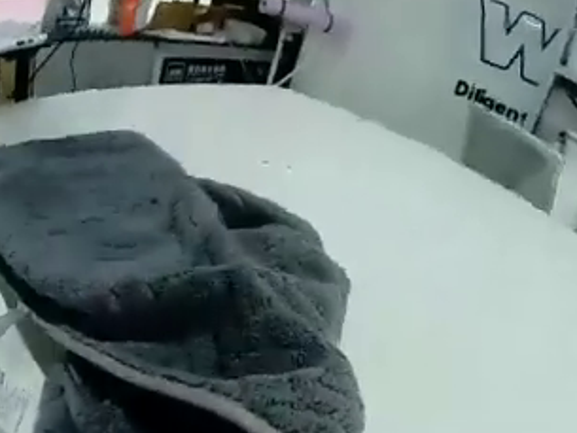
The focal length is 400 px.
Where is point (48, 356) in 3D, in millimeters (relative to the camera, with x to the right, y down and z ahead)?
(-141, 75, 190)

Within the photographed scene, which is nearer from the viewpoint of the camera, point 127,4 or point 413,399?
point 413,399

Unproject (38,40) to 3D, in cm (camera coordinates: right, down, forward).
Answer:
(-42.1, -31.4, 53.3)

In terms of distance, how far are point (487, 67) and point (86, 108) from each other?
2407mm

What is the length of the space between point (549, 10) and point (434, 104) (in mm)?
1065

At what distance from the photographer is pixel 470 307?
0.364m

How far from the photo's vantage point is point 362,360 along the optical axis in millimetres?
266

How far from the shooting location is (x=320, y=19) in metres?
2.237

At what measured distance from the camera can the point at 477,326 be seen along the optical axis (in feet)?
1.111

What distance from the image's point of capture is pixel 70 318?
18.1 cm

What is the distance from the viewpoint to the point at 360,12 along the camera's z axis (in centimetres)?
246.5

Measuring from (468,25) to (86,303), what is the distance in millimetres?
2724

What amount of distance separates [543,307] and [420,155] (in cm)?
53.5

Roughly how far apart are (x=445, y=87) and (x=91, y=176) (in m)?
2.530

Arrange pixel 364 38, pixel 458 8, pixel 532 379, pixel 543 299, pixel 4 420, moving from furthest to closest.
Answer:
pixel 364 38, pixel 458 8, pixel 543 299, pixel 532 379, pixel 4 420

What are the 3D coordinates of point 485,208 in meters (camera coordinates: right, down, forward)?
(0.363, -0.023, 0.677)

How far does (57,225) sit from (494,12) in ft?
8.900

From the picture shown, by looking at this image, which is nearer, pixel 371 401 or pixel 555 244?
pixel 371 401

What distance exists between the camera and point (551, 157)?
90.9cm

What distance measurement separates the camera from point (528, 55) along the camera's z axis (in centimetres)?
204.2

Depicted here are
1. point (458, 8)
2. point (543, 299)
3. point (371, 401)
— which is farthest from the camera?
point (458, 8)

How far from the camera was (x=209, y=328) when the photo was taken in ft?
0.605
